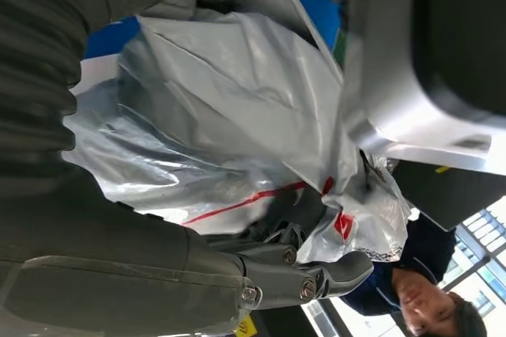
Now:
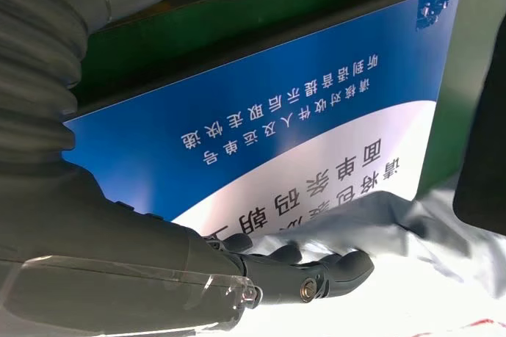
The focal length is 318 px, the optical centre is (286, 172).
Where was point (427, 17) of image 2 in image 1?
out of view
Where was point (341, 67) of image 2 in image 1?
out of view
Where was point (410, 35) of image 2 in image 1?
out of view
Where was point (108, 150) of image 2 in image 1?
out of view
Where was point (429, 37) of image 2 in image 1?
out of view
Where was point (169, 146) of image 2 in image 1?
out of view
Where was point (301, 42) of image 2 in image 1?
out of view
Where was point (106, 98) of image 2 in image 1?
out of view
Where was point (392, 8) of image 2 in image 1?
out of view
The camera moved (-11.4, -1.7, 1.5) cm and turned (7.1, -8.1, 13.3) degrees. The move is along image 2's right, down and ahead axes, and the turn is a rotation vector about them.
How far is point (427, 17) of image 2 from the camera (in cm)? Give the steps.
In image 1: out of view, so can't triangulate
Depth ≈ 32.6 cm
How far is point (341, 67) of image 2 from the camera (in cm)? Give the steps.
In image 1: out of view, so can't triangulate
Depth ≈ 29.5 cm
